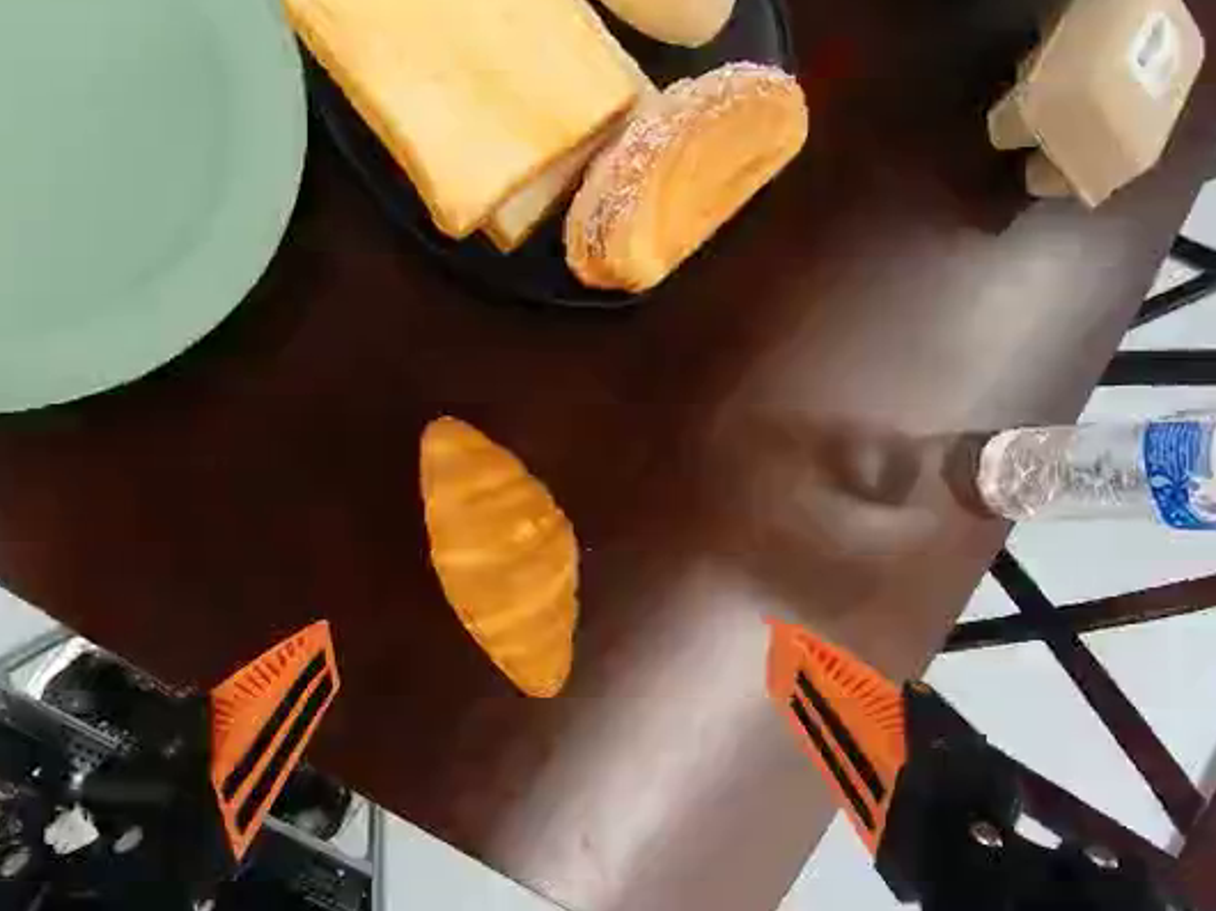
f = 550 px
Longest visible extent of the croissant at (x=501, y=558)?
Approximately 12.9 centimetres
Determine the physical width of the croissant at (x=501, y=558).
Approximately 6.6 centimetres
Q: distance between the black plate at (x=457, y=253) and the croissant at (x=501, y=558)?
Approximately 14.6 centimetres
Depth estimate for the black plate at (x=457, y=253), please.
Approximately 26.1 centimetres
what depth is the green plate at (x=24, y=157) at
Approximately 21.6 centimetres
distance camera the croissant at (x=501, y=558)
Approximately 24.2 centimetres
